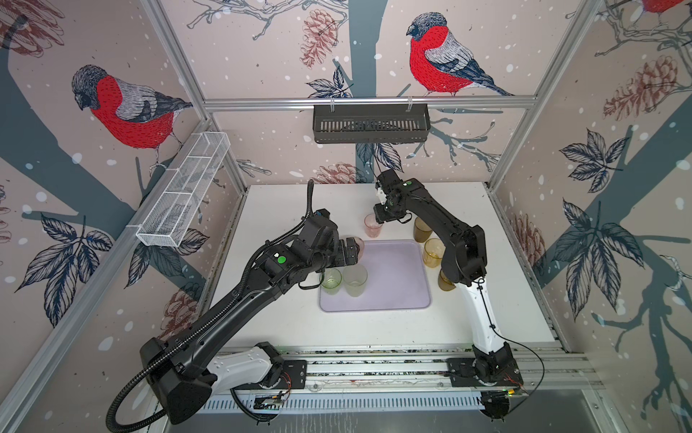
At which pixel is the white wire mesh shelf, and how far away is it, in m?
(165, 225), 0.704 m
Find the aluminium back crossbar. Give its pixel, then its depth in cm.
(525, 102), 92.6 cm
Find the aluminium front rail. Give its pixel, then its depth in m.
(557, 368), 0.767 m
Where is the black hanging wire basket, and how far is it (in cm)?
(345, 124), 107.5 cm
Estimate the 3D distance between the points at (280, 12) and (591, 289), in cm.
119.6
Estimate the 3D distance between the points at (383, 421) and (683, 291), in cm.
72.0
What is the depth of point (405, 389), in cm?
72.5
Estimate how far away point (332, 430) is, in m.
0.67
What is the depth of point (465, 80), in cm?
91.3
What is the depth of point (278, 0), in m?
0.75
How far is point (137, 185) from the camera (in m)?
0.69
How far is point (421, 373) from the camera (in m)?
0.75
